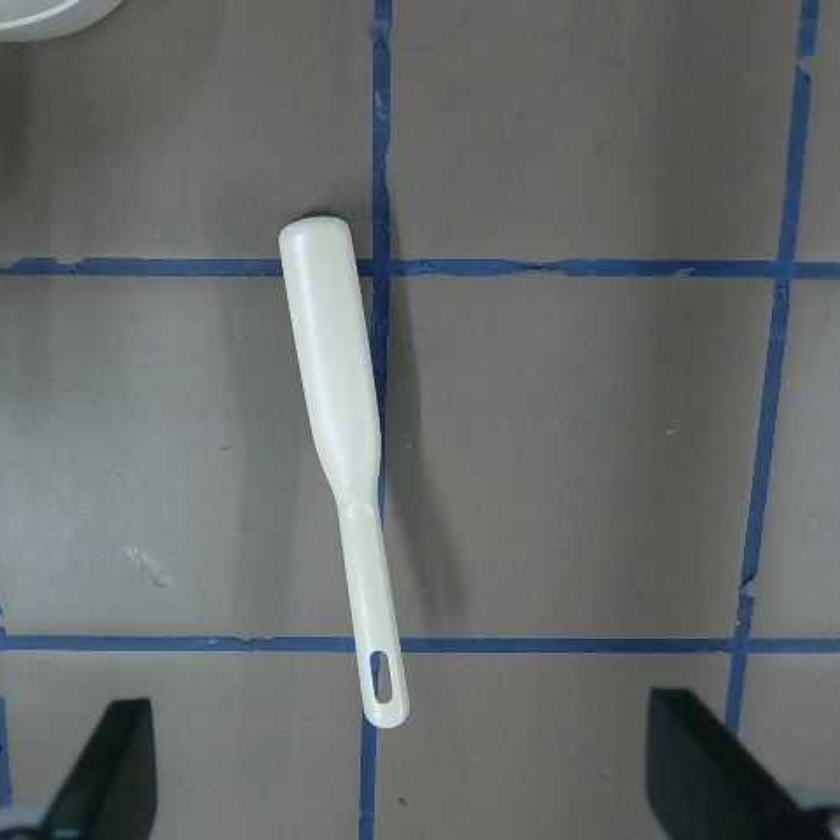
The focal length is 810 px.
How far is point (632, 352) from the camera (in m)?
0.49
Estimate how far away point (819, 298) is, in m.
0.48
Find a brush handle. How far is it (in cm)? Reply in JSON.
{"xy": [317, 249], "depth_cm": 43.7}
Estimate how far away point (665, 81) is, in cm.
45.5
